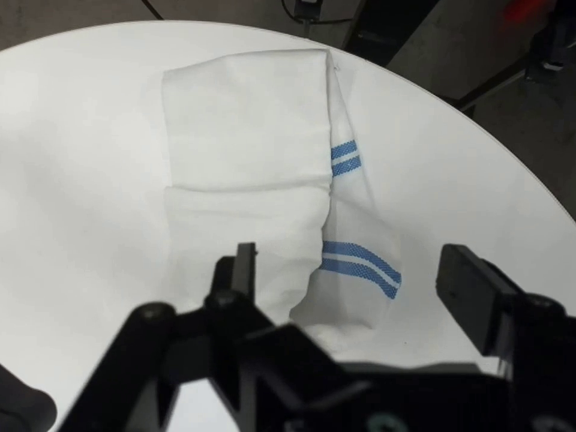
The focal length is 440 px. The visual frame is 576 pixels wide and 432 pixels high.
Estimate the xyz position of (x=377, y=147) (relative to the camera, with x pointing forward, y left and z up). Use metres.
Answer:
(0.388, -0.077, 0.060)

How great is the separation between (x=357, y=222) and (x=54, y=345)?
304mm

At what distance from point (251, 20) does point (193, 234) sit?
0.913 m

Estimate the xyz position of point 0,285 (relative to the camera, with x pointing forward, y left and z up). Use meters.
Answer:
(0.402, 0.271, -0.066)

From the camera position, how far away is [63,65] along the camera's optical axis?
1.298 ft

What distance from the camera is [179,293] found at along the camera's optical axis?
1.287 ft

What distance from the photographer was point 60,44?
396mm

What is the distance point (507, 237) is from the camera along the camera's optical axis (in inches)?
15.23

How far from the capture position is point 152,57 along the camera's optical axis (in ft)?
1.288

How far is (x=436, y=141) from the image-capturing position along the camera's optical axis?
15.27 inches

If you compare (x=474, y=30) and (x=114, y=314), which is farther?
(x=474, y=30)

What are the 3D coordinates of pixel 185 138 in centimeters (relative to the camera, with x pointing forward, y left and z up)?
(39.1, 9.3, 7.0)

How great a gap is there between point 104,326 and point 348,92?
30.9 centimetres

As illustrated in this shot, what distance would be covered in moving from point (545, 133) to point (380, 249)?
937 mm

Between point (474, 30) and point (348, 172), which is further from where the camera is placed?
point (474, 30)

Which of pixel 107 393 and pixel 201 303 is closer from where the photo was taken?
pixel 107 393

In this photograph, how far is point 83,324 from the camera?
40.3 cm

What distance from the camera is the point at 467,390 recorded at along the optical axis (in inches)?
3.67

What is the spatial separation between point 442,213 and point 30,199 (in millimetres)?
372

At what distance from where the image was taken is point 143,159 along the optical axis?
0.393 m

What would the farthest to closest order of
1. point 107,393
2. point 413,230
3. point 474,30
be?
point 474,30
point 413,230
point 107,393

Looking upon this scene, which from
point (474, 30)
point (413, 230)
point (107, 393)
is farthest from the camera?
point (474, 30)

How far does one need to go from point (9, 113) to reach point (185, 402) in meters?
0.311
